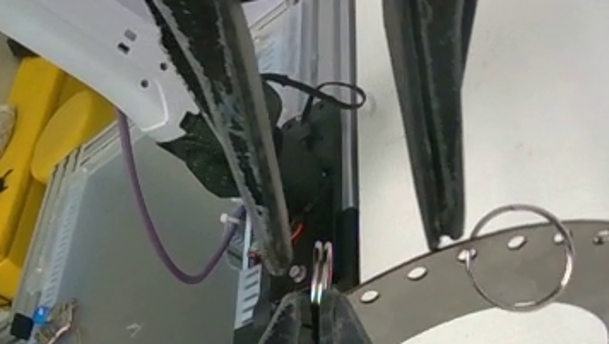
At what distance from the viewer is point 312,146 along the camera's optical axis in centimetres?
64.8

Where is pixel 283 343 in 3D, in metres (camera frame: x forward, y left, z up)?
(0.111, 0.003, -0.026)

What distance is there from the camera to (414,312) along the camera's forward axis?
6.31 inches

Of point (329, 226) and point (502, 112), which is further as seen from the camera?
point (329, 226)

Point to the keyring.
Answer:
[520, 259]

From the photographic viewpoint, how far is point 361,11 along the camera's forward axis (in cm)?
73.3

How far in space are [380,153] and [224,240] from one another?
0.573ft

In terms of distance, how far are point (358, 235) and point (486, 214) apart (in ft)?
0.419

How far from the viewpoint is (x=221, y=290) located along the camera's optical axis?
0.658 meters

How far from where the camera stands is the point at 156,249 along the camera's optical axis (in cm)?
72.1

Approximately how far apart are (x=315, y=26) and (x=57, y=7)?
0.335 metres

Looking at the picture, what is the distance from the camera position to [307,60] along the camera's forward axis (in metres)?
0.747

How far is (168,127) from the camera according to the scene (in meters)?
0.545

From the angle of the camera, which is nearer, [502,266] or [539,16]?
[502,266]

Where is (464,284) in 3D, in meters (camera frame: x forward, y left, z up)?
(0.157, -0.035, -0.024)

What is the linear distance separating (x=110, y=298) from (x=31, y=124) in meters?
2.068

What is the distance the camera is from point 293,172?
618 mm

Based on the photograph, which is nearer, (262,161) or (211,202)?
(262,161)
